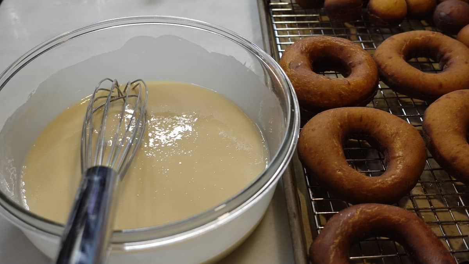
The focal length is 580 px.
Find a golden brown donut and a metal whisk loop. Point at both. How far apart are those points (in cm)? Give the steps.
Golden brown donut: at (378, 135), depth ≈ 44.5 cm
Metal whisk loop: at (119, 136), depth ≈ 45.2 cm
Difference in the image plane ≈ 20.2 cm
Depth difference = 45.2 - 44.5 = 0.7 cm
Straight-line distance = sqrt(difference in the image plane^2 + depth difference^2) = sqrt(20.2^2 + 0.7^2) = 20.2 cm
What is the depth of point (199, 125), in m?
0.464
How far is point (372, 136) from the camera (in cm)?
45.1
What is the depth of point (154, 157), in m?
0.433
